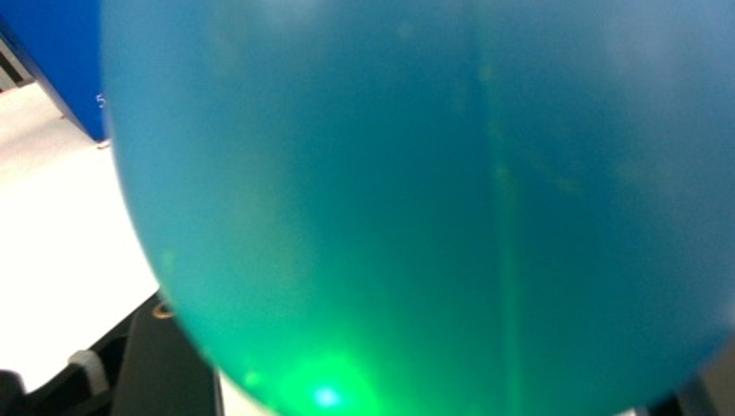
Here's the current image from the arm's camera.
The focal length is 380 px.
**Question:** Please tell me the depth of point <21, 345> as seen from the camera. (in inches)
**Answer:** 7.4 inches.

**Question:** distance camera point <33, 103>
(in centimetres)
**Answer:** 40.2 centimetres.

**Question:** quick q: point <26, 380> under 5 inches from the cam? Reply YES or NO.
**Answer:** NO.

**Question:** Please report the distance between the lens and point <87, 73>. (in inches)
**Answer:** 11.8 inches.

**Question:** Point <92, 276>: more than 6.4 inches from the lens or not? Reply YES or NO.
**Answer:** YES.

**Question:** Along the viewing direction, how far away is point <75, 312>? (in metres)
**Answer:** 0.200 metres.

